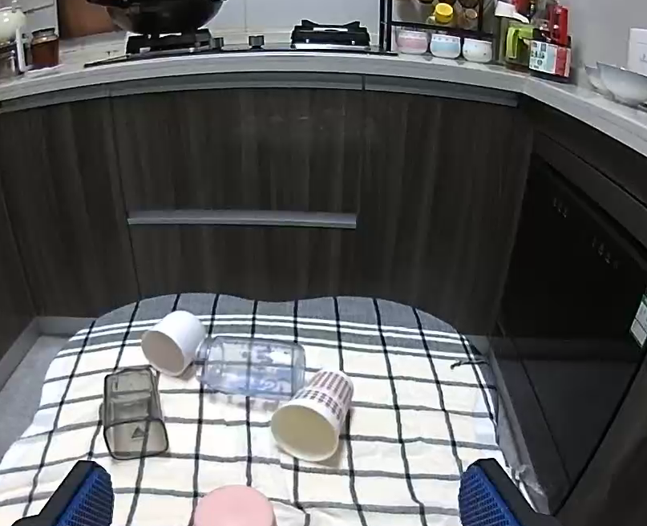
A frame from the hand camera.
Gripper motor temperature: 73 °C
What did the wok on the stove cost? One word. Unknown
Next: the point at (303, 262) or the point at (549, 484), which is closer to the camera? The point at (549, 484).
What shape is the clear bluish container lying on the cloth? It is roughly cylindrical.
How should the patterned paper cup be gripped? Gently, to avoid crushing it.
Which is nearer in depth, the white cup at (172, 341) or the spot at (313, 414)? The spot at (313, 414).
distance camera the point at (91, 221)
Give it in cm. 123.0 centimetres.
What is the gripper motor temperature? 73 °C
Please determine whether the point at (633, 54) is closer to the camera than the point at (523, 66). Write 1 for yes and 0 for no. 1
